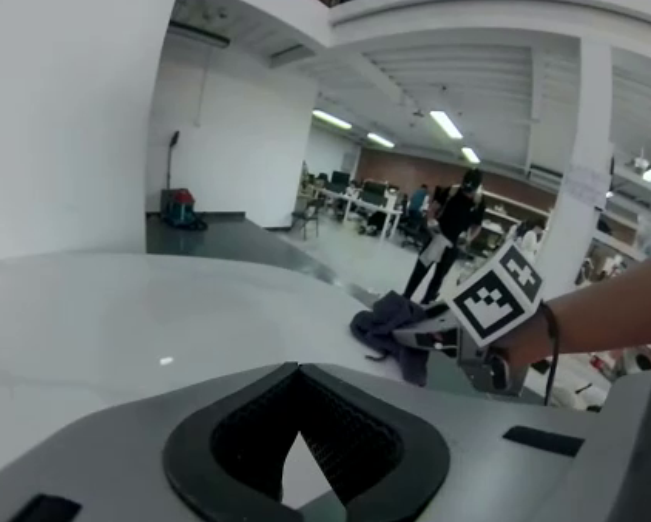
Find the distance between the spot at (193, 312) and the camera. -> Roughly 1.0 ft
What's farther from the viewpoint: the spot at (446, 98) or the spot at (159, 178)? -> The spot at (446, 98)
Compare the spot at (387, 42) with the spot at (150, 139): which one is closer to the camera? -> The spot at (387, 42)
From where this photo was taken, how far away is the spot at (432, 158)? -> Roughly 17.1 ft
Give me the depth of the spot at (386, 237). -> Roughly 17.7 ft
